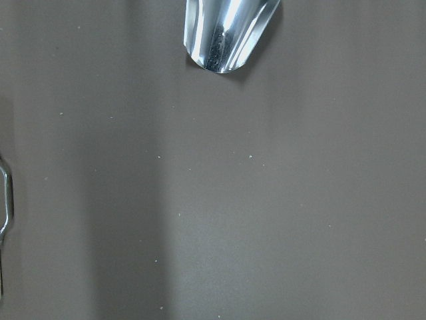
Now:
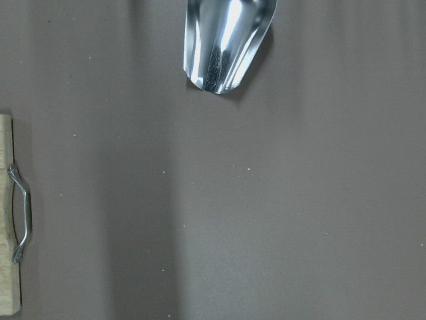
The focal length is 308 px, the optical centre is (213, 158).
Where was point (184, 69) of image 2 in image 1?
[185, 43]
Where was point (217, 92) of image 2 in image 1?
[219, 71]
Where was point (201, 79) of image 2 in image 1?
[202, 58]
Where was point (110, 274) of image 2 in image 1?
[99, 264]
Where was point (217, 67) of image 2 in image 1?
[221, 44]
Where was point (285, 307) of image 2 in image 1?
[283, 300]
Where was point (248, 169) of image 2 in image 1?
[250, 156]
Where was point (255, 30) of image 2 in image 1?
[264, 5]
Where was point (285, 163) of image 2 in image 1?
[289, 151]
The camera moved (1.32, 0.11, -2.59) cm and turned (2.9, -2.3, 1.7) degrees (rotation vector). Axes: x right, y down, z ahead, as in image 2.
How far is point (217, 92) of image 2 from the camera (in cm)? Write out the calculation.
In image 1: (219, 71)
Lens distortion: small
With the camera's turn undone = (219, 71) rotated by (-2.9, 2.3, -1.7) degrees = (229, 87)
Disparity in x = 229 - 217 = 12 px
Pixels from centre = 229 - 213 = 16 px
Depth = (focal length * move right - pixels from centre * move ahead) / disparity = (308 * 1.32 - 16 * (-2.59)) / 12 = (406.56 - (-41.44)) / 12 = 448 / 12 = 37.3 cm
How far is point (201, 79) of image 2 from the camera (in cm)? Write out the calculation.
In image 1: (202, 58)
Lens distortion: small
With the camera's turn undone = (202, 58) rotated by (-2.9, 2.3, -1.7) degrees = (212, 75)
Disparity in x = 212 - 201 = 11 px
Pixels from centre = 212 - 213 = -1 px
Depth = (focal length * move right - pixels from centre * move ahead) / disparity = (308 * 1.32 - (-1) * (-2.59)) / 11 = (406.56 - 2.59) / 11 = 403.97 / 11 = 36.7 cm
